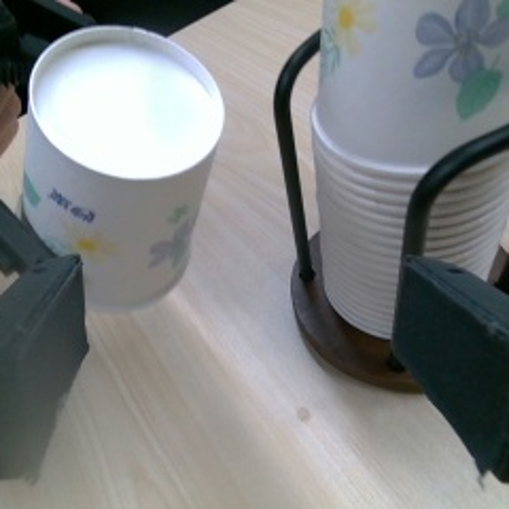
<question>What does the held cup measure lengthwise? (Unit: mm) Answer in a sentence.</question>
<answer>The object referred to as the held cup is roughly 92mm long.</answer>
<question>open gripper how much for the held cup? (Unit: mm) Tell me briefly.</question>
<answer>Measured across, the held cup comes to 52mm.</answer>
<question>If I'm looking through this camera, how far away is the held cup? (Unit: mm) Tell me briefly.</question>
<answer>The camera depth at the held cup is 117mm.</answer>
